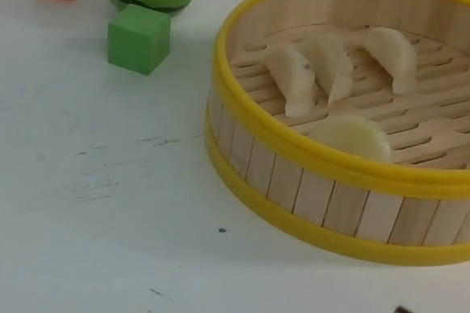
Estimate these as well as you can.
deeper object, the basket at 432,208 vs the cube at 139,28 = the cube
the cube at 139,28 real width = 4.8 cm
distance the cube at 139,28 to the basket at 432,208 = 24.5 cm
